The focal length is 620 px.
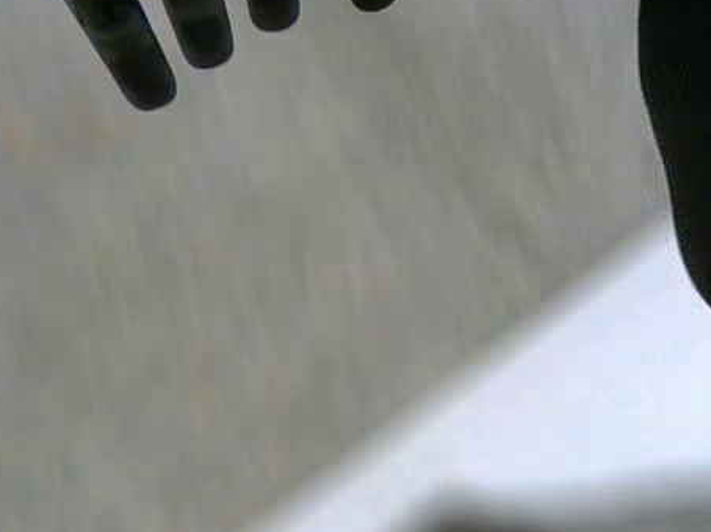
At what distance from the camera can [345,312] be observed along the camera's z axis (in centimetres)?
62.4

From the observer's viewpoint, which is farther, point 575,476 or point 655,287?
point 655,287

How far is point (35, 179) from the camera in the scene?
1.877 ft

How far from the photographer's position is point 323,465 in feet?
2.066

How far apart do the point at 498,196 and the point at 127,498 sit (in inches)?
18.60

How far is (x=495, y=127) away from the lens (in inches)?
24.77

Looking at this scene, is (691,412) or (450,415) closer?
(691,412)

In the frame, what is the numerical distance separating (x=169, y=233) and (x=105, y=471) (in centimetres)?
23.6

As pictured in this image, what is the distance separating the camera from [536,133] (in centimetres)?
63.5

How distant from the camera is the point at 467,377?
0.641m

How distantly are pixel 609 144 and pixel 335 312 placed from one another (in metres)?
0.345

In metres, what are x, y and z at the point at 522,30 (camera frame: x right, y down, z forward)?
(0.174, -0.247, 0.623)

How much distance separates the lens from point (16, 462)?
59.6 cm

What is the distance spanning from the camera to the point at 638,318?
0.605m

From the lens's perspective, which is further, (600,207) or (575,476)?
(600,207)

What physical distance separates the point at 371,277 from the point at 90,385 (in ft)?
0.948

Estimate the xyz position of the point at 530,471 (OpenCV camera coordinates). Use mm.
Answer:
(143, 169, 500)

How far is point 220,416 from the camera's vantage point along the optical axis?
61.5 centimetres

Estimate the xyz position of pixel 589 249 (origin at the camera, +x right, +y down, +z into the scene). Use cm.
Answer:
(25.3, -1.8, 65.0)

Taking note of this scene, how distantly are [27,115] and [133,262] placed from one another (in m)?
0.161

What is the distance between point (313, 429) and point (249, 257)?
0.184m
